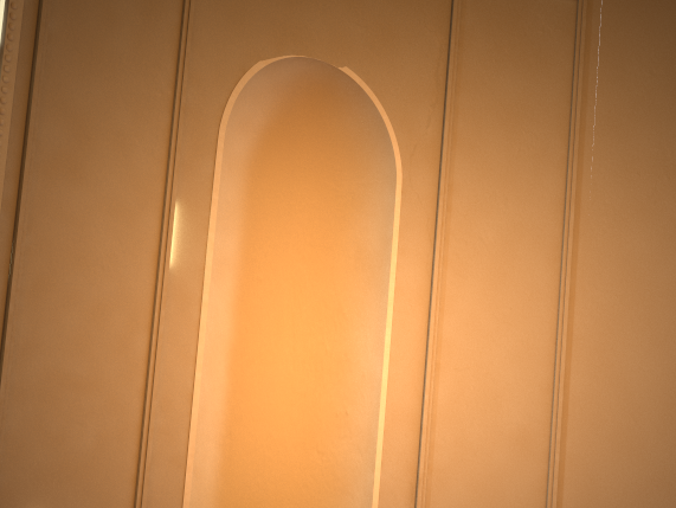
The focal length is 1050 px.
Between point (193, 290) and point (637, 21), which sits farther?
point (637, 21)

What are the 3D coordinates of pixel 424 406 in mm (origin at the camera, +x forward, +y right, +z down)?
(4872, 405, 715)

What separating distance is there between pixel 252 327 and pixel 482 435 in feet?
4.01

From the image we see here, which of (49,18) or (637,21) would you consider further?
(637,21)

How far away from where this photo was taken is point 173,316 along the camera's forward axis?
433 cm

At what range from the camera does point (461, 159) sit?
5169mm

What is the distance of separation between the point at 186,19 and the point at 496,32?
5.39 feet

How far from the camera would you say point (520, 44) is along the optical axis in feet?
17.6

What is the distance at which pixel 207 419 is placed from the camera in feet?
15.8

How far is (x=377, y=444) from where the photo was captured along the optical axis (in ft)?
15.7

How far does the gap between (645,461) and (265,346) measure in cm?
194

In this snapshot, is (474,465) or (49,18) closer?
(49,18)

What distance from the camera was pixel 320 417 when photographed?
5.03 m

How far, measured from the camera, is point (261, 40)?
4.77 metres

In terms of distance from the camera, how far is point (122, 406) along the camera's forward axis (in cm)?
412

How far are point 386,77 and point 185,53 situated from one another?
1.05 metres

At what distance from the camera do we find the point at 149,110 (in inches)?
171

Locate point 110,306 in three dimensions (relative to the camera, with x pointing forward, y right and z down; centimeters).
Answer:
(413, -89, 21)

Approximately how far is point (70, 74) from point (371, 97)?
1.50 m

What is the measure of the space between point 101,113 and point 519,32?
7.36 feet

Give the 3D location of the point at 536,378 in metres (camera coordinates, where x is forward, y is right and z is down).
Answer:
(5.06, 0.97, 0.60)

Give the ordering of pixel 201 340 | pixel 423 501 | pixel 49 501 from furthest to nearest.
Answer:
pixel 423 501 → pixel 201 340 → pixel 49 501

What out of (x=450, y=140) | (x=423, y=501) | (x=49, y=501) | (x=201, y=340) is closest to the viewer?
(x=49, y=501)
